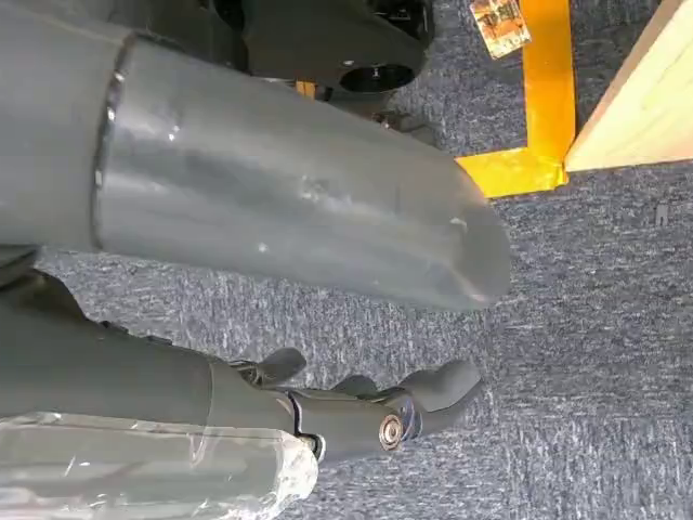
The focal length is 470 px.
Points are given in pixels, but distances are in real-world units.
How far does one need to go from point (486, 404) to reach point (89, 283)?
0.699 m

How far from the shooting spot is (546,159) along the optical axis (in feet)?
1.996

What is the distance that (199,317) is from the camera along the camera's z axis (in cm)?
77.1

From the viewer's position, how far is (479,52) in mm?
633

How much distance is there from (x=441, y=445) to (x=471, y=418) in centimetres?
5.9

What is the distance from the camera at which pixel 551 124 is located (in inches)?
23.88

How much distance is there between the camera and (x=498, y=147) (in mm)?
626

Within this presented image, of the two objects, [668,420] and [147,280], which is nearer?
[668,420]

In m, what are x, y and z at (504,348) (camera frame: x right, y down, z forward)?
(0.212, 0.119, 0.626)

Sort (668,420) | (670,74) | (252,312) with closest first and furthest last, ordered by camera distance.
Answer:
(670,74)
(668,420)
(252,312)

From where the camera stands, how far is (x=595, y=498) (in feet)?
1.939

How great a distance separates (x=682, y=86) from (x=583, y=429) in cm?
44.6

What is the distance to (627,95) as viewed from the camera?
1.083ft

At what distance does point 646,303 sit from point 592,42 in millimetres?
339

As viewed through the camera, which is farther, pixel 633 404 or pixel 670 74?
pixel 633 404

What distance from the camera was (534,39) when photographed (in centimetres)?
61.1

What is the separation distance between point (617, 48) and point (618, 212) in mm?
209

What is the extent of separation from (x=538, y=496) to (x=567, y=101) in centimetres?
52.2

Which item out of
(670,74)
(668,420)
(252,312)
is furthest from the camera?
(252,312)

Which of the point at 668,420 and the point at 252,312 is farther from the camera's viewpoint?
the point at 252,312

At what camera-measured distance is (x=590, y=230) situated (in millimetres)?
592

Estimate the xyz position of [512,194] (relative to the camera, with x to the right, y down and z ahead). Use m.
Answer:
(0.222, -0.087, 0.622)

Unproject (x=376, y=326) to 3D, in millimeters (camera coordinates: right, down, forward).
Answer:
(43, 97, 681)
